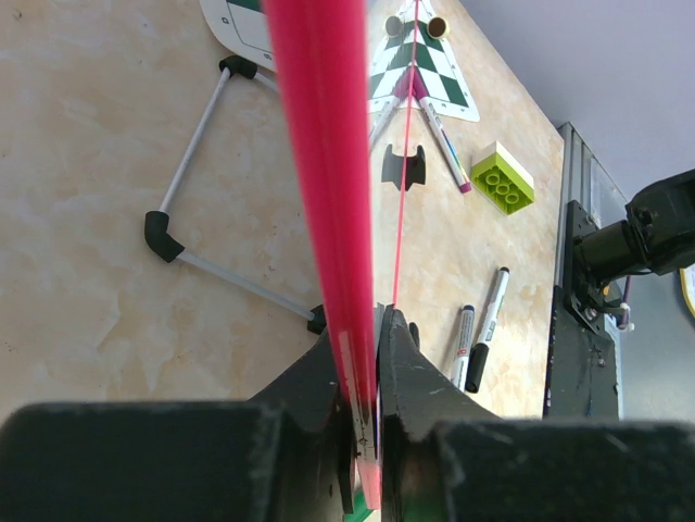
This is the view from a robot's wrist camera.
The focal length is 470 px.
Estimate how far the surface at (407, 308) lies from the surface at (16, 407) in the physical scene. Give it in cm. Roughly 22.8cm in a straight line.
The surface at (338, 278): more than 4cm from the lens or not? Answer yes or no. Yes.
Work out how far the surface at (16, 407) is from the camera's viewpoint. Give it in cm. Estimated at 17.4cm.
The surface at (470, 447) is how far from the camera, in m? Approximately 0.039m.
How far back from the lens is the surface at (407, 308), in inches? Maybe 13.1in.
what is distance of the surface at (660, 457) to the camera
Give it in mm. Estimated at 32mm.
